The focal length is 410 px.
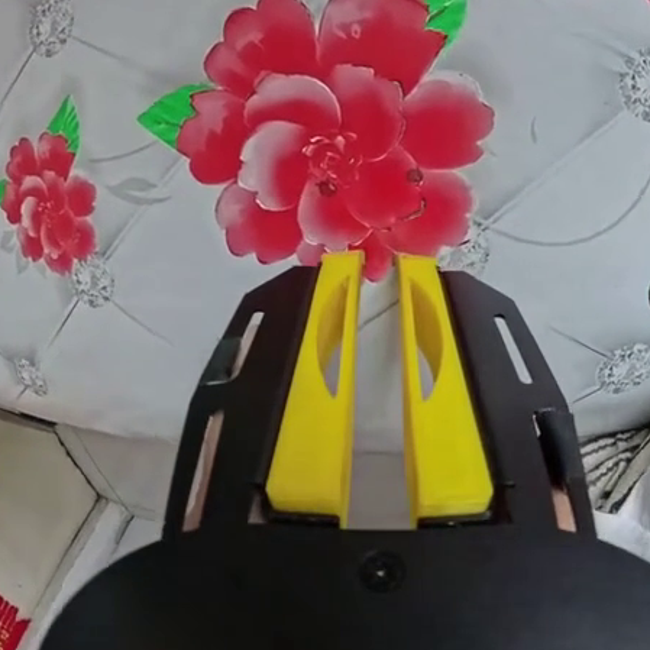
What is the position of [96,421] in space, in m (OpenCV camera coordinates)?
(-0.196, 0.088, 0.323)

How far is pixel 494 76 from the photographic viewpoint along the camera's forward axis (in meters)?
0.154

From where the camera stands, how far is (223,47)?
0.170 meters

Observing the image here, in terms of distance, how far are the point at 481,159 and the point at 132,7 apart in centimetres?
20.6

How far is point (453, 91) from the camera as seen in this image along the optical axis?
0.162m

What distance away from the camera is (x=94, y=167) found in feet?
0.704

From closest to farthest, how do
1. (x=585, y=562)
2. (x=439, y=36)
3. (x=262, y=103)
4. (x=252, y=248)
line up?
(x=585, y=562)
(x=439, y=36)
(x=262, y=103)
(x=252, y=248)

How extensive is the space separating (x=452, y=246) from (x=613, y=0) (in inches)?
6.07

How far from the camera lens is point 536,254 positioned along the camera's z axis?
0.626 ft

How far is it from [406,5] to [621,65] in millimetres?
113

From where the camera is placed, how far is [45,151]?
0.709 feet

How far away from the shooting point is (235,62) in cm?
17.3

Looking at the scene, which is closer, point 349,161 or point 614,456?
point 349,161

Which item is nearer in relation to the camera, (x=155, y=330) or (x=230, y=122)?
(x=230, y=122)

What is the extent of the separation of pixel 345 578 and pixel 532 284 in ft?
0.625

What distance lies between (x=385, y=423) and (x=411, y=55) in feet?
0.697

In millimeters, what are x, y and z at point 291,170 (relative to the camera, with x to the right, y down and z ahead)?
(-18, -77, 196)

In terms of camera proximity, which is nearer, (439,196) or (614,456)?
(439,196)

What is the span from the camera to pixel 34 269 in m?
0.259

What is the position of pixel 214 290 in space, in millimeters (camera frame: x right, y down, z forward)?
(-64, -19, 234)

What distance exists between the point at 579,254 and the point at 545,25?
0.393 ft

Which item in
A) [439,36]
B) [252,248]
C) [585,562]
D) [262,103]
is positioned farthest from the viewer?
[252,248]

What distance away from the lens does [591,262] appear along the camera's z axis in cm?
18.6
